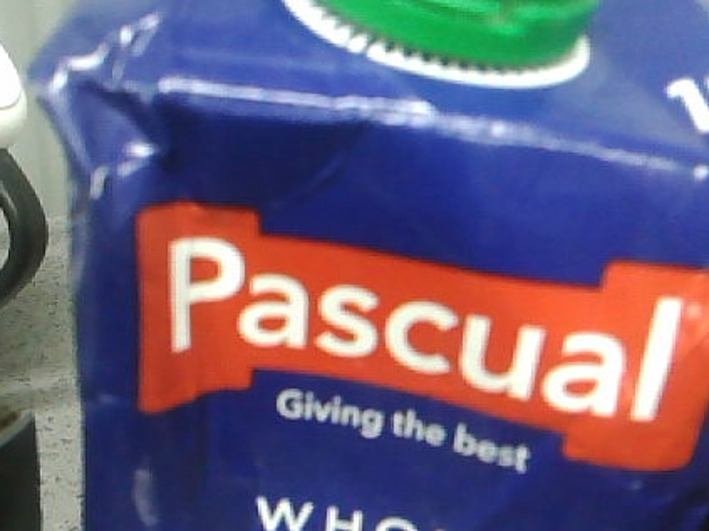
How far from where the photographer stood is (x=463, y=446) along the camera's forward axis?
6.9 cm

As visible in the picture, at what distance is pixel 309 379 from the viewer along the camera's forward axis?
0.223 ft

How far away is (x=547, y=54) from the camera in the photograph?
0.062 metres

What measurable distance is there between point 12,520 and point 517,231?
2.93 inches

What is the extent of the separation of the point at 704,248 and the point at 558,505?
2.5cm

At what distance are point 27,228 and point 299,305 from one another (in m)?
0.232

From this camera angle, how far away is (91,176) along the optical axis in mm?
60

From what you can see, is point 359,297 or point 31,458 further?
point 31,458

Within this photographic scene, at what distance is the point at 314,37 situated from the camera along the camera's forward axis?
0.062 metres

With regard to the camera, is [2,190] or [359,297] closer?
[359,297]

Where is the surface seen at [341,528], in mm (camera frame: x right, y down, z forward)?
(-1, 24, 74)

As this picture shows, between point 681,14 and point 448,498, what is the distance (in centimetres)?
4.5

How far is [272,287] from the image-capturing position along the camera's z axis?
0.211ft

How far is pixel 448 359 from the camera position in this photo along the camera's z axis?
66 millimetres

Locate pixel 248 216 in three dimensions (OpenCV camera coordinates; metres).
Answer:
(-0.008, -0.004, 0.062)

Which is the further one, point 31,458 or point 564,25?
point 31,458

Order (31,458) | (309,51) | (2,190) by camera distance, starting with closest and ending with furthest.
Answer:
(309,51) < (31,458) < (2,190)

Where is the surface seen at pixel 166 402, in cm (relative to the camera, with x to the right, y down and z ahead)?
(-1.6, 1.2, 6.9)

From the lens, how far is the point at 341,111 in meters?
0.058

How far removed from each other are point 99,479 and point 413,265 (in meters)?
0.035

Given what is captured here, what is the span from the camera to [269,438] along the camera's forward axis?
7.1 cm

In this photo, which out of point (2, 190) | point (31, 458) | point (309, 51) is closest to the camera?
point (309, 51)
